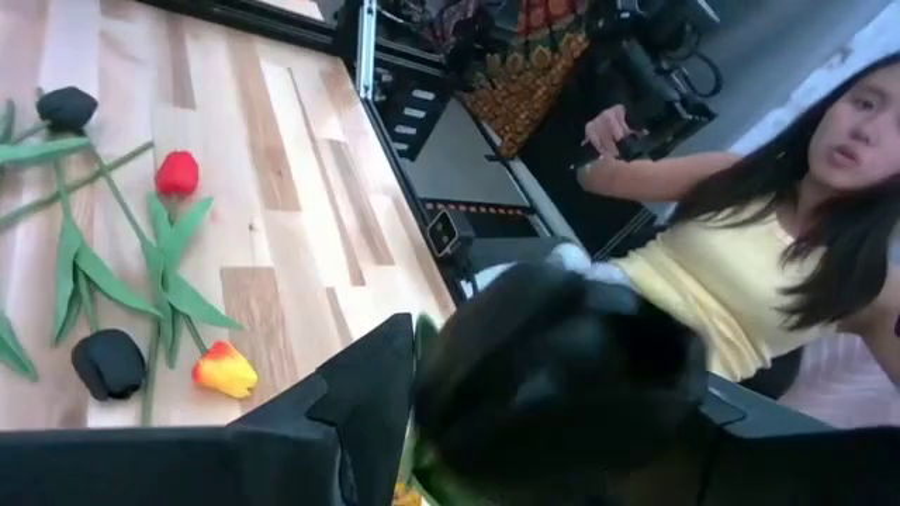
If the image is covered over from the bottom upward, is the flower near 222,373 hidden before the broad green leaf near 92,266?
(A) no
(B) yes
(B) yes
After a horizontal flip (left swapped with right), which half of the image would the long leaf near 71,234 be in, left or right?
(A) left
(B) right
(B) right
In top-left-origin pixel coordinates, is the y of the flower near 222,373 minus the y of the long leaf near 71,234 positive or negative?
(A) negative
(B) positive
(B) positive
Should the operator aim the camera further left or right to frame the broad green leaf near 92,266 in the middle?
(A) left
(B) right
(A) left
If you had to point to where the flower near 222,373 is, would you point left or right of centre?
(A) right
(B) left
(B) left
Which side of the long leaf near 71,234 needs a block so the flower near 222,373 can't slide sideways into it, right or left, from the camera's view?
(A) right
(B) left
(A) right
